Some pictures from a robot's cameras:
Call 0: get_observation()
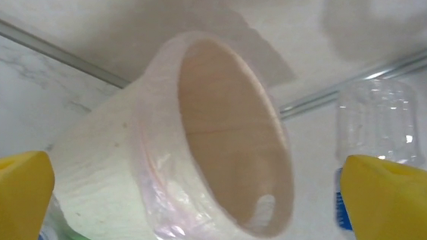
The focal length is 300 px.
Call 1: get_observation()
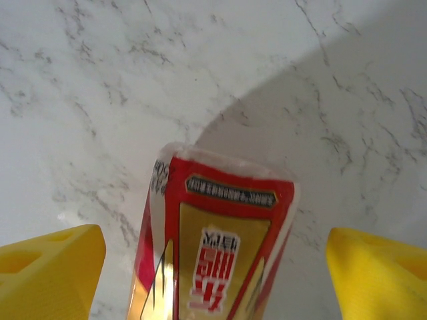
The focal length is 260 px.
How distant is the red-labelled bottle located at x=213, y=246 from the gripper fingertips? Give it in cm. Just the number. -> 0.7
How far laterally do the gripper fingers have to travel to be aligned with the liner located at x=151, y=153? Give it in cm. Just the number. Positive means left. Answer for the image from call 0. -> 4.5
